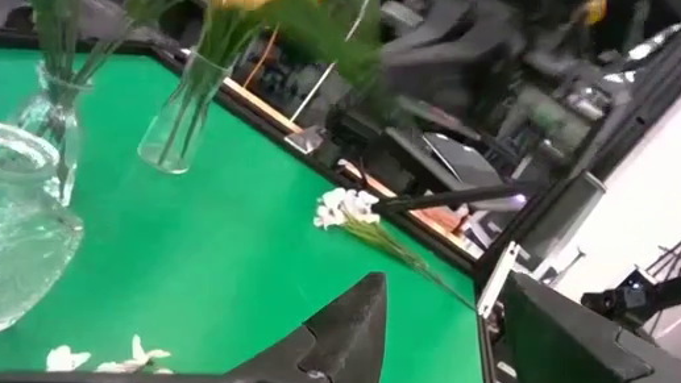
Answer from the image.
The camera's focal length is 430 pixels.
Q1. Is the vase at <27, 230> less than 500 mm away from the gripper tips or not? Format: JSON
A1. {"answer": true}

